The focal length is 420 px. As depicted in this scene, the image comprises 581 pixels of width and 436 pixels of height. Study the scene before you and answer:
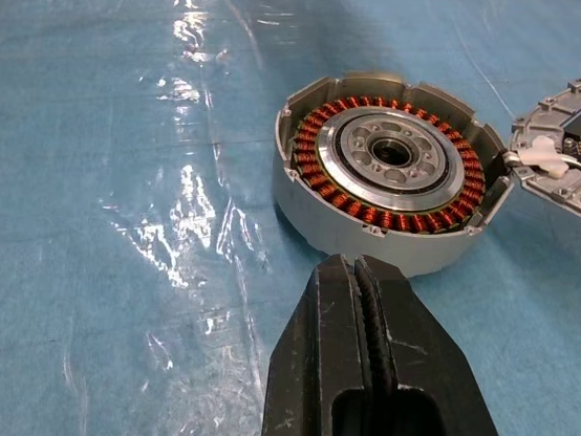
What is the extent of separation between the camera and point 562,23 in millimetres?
327

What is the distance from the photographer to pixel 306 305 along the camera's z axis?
0.079 metres

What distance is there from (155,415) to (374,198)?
10.0 cm

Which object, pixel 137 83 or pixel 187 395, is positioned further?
pixel 137 83

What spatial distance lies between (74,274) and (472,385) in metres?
0.138

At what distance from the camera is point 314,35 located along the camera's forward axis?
0.267 m

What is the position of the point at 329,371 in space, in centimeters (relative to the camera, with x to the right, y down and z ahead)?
(0.6, 2.3, 6.0)

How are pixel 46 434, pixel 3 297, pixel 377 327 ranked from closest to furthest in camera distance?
pixel 377 327
pixel 46 434
pixel 3 297

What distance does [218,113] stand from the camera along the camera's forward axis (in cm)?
21.0

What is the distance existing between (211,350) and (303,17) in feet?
0.755

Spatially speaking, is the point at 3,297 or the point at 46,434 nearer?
the point at 46,434

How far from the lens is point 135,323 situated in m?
0.141

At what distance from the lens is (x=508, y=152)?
0.163m

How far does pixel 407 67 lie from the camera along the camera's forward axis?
25.7cm

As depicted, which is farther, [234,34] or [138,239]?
[234,34]

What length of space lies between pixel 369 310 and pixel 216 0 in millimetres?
269

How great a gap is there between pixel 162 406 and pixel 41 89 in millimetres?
169

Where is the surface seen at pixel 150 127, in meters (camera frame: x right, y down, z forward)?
(-0.066, -0.043, 0.199)

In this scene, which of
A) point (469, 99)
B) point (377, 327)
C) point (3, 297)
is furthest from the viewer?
point (469, 99)

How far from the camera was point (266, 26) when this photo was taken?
0.873ft

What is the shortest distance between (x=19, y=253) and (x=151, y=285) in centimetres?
5.1

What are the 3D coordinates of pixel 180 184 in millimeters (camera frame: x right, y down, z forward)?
(-47, -14, 179)

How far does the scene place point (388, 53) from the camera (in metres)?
0.264
